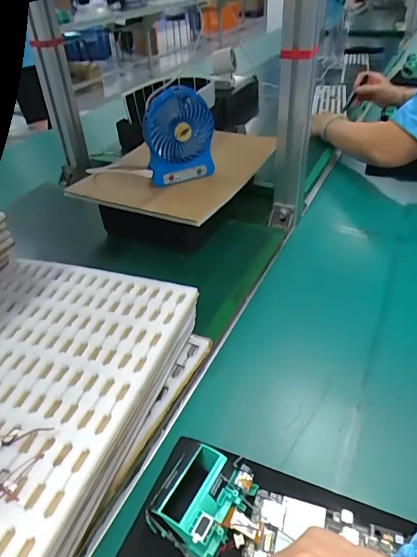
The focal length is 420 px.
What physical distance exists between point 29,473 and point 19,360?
11.3cm

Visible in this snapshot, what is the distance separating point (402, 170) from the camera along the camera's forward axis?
774mm

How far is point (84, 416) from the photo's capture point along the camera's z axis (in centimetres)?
33.1

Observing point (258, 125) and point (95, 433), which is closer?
point (95, 433)

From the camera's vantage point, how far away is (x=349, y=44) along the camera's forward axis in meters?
1.824

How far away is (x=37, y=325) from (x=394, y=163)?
2.215 ft

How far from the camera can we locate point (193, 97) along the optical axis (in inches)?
23.73

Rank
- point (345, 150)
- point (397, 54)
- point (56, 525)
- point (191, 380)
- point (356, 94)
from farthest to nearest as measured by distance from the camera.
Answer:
point (397, 54), point (356, 94), point (345, 150), point (191, 380), point (56, 525)

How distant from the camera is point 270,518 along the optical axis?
327 mm

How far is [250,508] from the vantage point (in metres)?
0.321

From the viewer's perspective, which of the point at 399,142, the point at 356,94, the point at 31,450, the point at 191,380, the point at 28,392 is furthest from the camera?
the point at 356,94

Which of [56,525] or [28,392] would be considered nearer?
[56,525]

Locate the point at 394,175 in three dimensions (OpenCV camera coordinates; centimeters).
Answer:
(34.6, -19.1, 78.6)

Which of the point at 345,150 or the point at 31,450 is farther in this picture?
the point at 345,150

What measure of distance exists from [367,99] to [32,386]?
39.11 inches

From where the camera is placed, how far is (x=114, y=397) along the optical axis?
34.5 centimetres

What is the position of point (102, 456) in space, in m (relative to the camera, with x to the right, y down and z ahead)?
(-0.077, 0.130, 0.309)

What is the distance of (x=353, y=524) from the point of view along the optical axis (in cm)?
32.0

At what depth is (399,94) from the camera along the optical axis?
3.278 ft

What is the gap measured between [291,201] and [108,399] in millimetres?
468

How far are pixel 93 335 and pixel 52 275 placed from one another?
0.391 ft

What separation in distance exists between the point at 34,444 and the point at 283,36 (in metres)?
0.581

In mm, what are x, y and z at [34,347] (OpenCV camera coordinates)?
(-161, 64, 390)
